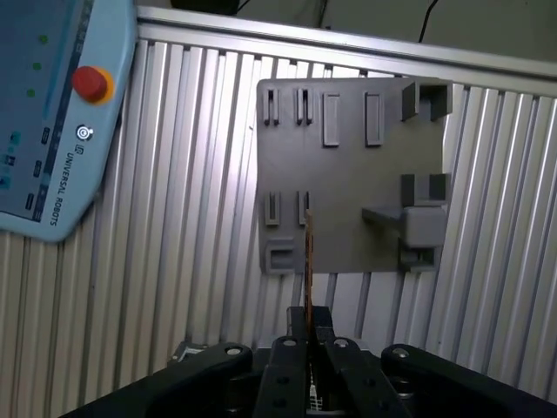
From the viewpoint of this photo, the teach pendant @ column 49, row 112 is 0.355 metres away.
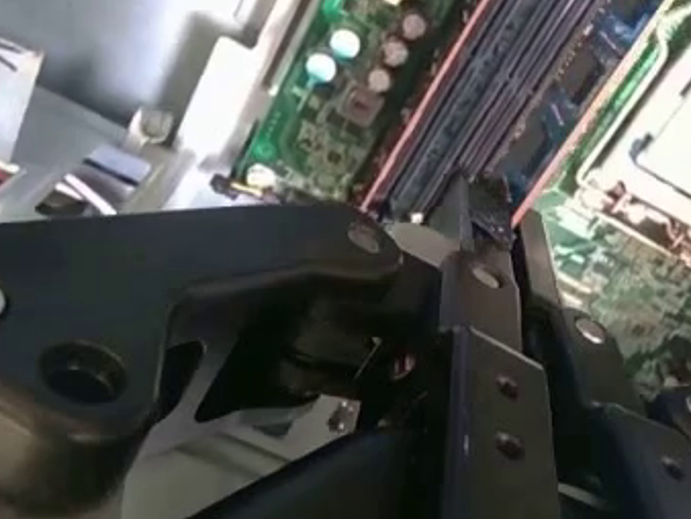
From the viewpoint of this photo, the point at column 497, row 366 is 0.095 metres away.
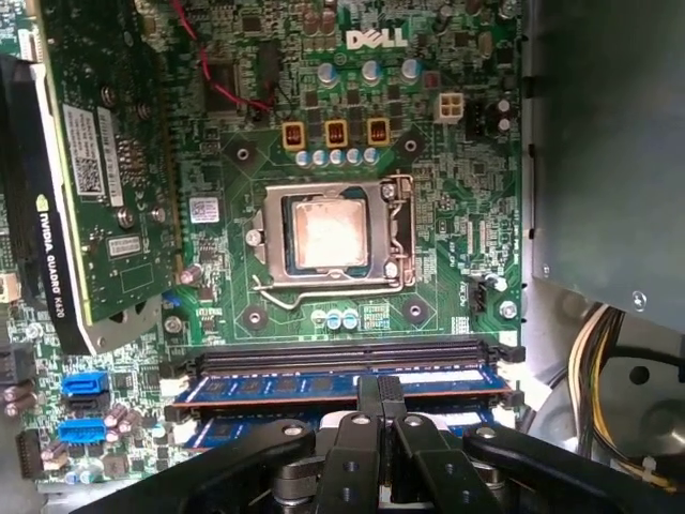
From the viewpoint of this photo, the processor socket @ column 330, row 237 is 0.190 metres away.
